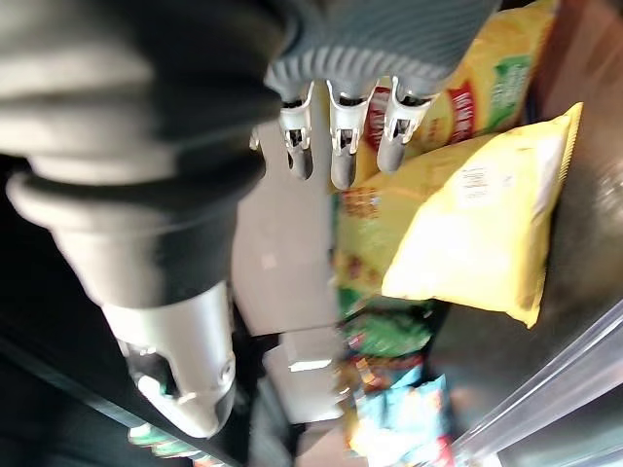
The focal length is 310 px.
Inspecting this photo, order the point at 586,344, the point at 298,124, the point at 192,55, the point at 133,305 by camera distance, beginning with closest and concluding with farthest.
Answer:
the point at 192,55 < the point at 133,305 < the point at 298,124 < the point at 586,344

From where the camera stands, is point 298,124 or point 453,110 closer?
point 298,124

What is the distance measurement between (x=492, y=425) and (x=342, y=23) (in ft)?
1.75

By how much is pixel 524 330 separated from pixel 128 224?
1.291ft

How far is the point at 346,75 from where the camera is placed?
0.246 ft

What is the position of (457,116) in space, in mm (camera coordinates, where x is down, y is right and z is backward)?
(-136, 164, -317)

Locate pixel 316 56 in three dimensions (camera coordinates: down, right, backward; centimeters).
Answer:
(-4.2, 0.4, -6.7)

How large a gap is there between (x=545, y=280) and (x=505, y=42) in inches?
8.78

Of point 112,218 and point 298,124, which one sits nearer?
point 112,218

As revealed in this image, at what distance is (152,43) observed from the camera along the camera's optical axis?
40mm

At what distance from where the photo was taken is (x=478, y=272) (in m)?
0.32

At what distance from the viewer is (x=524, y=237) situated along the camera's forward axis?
0.902 ft

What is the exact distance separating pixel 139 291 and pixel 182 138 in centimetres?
3.2

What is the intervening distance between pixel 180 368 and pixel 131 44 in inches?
2.66

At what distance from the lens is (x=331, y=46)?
0.07 meters

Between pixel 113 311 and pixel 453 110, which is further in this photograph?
pixel 453 110

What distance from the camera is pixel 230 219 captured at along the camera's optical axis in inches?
2.52

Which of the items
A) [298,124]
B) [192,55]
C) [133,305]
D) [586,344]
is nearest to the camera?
[192,55]

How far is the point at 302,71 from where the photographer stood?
7.2 cm

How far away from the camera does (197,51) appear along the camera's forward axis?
1.73 inches

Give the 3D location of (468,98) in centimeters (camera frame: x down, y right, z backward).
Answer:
(-14.8, 17.0, -30.6)

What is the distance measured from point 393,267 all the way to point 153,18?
0.37 m

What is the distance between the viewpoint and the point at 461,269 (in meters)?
0.33
